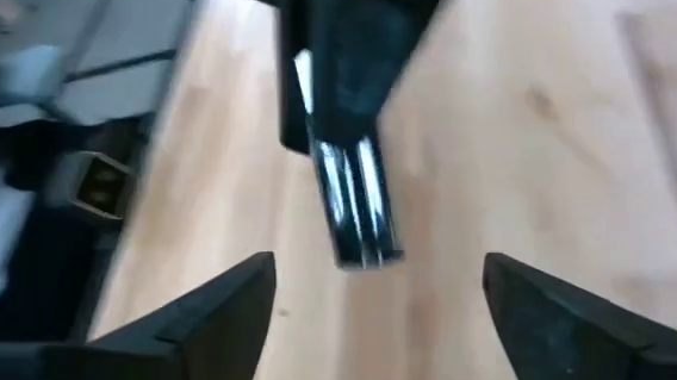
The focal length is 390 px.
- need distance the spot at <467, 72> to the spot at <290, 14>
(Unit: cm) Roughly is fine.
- 18 centimetres
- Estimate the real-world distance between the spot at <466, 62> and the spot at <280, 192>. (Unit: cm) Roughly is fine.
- 16 centimetres
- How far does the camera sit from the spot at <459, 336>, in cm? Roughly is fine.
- 19 centimetres
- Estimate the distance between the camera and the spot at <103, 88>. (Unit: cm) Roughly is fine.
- 202 centimetres
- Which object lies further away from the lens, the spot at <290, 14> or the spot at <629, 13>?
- the spot at <629, 13>
